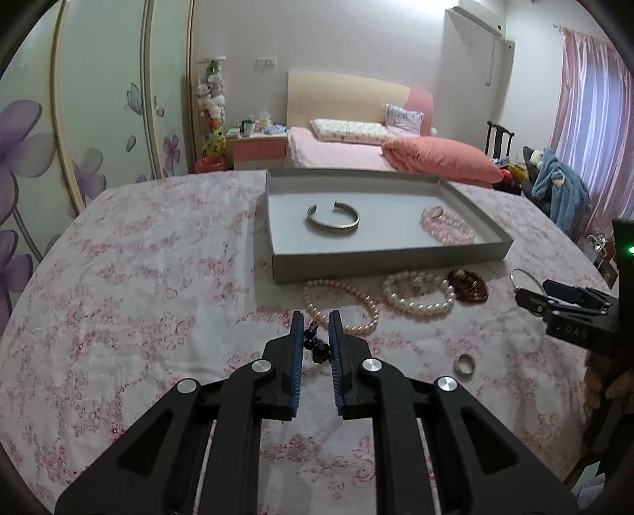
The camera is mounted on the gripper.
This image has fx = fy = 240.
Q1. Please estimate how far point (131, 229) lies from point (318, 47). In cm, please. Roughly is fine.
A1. roughly 225 centimetres

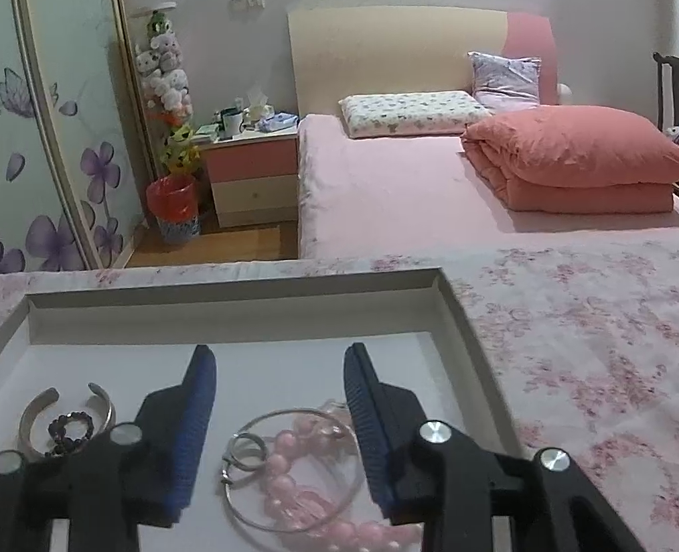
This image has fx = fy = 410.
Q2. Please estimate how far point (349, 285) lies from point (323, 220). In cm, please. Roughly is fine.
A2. roughly 84 centimetres

